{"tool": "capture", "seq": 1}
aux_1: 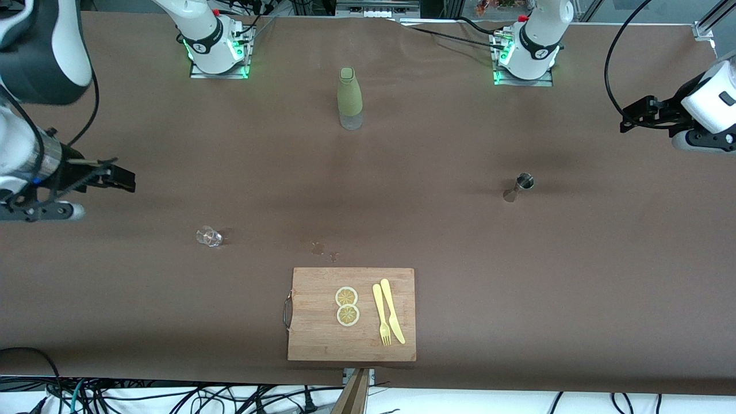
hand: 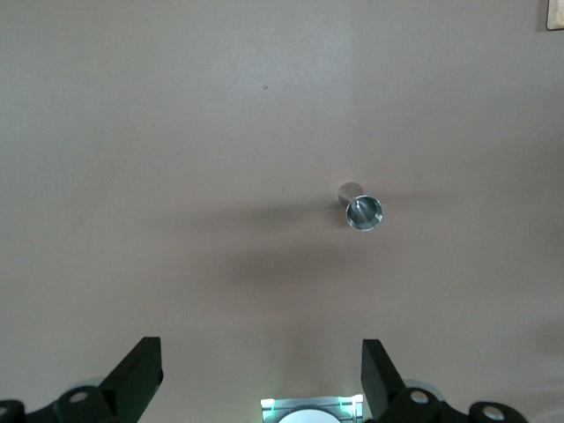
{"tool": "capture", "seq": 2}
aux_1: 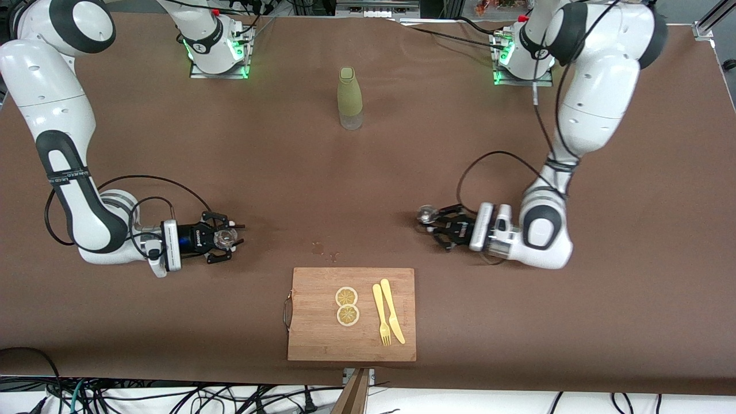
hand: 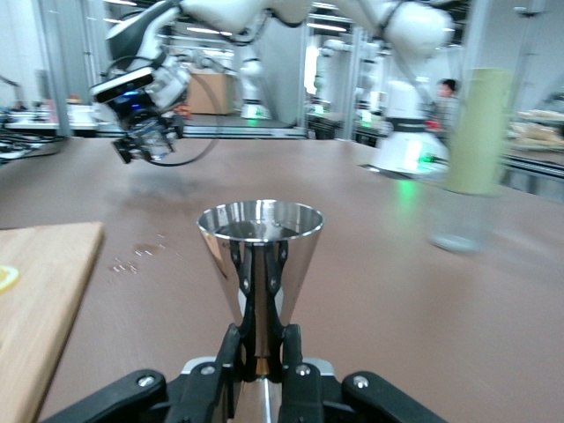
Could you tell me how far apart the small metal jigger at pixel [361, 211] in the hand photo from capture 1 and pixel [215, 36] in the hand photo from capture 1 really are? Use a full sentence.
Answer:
The Euclidean distance from the small metal jigger at pixel [361, 211] in the hand photo from capture 1 to pixel [215, 36] in the hand photo from capture 1 measures 32.5 centimeters.
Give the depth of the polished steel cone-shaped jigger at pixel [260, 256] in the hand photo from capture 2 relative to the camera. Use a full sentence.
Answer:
The camera sees the polished steel cone-shaped jigger at pixel [260, 256] in the hand photo from capture 2 at a depth of 11.6 centimeters.
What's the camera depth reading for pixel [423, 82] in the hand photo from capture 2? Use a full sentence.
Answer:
Pixel [423, 82] in the hand photo from capture 2 is at a depth of 87.4 centimeters.
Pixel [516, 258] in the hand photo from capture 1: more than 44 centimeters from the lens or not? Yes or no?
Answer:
Yes.
